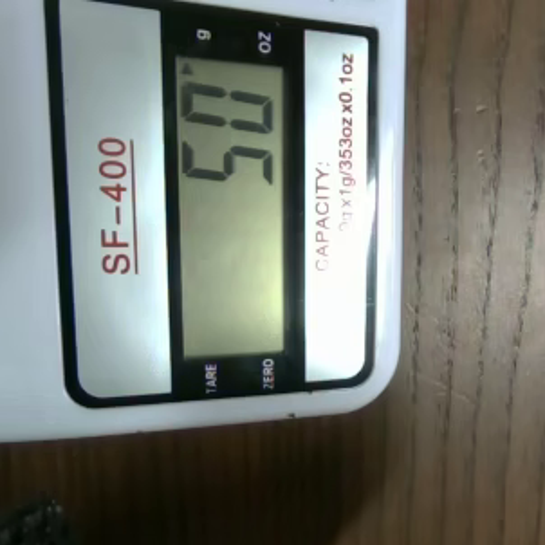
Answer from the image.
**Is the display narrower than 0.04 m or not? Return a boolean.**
True

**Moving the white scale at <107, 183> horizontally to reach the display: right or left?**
Right.

